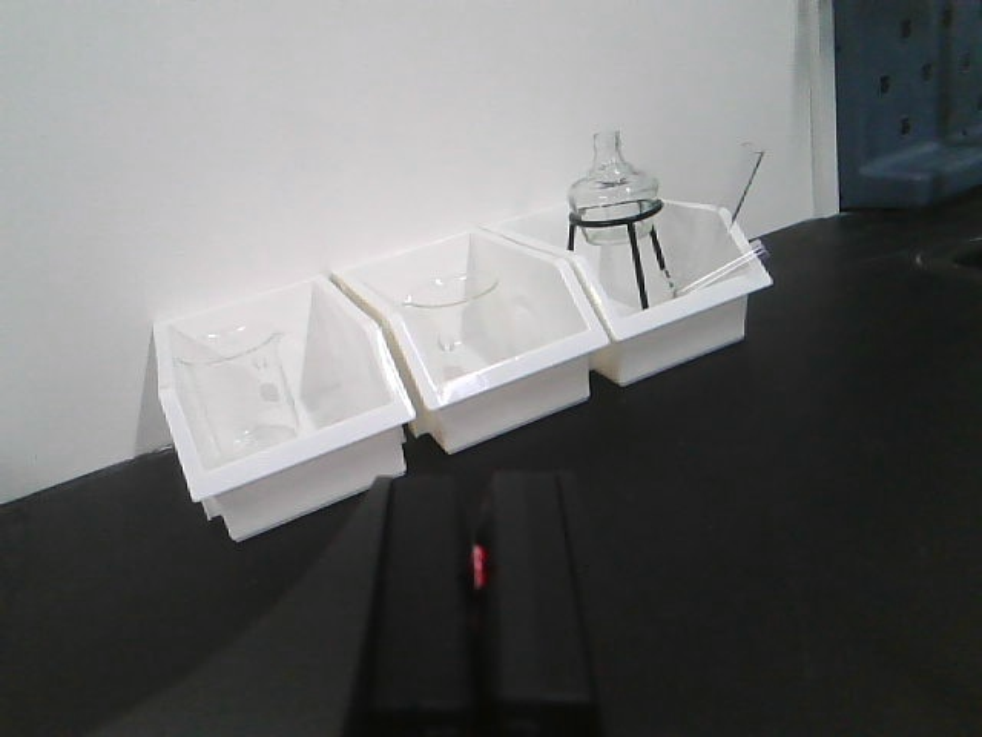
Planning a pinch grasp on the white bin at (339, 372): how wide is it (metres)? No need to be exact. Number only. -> 0.15
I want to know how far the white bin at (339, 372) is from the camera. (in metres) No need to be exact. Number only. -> 0.62
